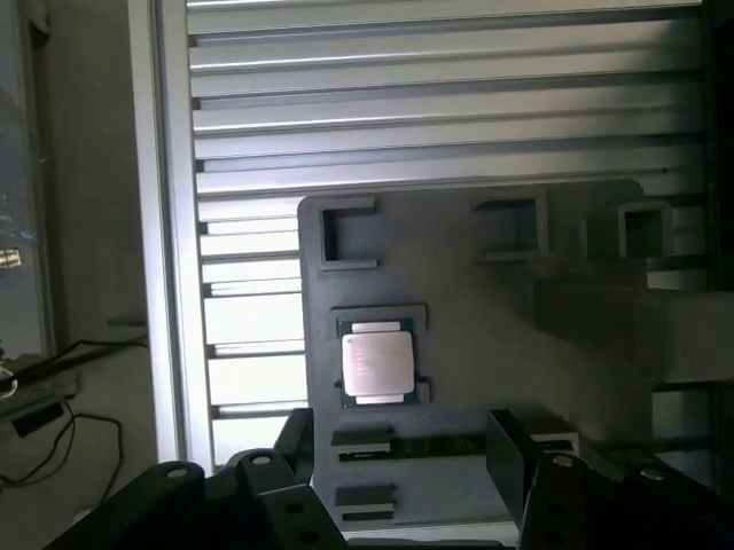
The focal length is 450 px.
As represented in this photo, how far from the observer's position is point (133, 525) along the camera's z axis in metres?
0.076

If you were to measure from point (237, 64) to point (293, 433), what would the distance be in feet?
0.816

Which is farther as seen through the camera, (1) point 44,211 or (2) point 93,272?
(2) point 93,272

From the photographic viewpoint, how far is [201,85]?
0.285 m

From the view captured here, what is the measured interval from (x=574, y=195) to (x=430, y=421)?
16.6 cm

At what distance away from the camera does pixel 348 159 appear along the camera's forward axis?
0.287m

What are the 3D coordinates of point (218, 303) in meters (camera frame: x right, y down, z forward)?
(-0.094, 0.015, 0.288)

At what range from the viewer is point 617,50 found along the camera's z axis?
0.924ft

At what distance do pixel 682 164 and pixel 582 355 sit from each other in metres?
0.139

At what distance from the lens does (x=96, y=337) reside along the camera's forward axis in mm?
1107

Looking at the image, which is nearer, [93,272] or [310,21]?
[310,21]

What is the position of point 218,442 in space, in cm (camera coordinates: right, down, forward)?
(-9.5, 10.5, 29.0)

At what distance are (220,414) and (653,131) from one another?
33.1cm

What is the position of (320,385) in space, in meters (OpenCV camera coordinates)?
(-0.028, 0.065, 0.279)

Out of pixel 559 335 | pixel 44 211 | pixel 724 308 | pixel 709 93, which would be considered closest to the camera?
pixel 724 308

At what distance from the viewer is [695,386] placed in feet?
0.943

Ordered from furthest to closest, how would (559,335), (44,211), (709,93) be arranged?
(44,211), (709,93), (559,335)

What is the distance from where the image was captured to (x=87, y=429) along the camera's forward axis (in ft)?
3.684

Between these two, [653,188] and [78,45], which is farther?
[78,45]

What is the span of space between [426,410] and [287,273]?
0.401 feet

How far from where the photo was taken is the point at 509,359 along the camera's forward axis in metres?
0.280

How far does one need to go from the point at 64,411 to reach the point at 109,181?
0.590 meters

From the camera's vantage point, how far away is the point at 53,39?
1.099 metres
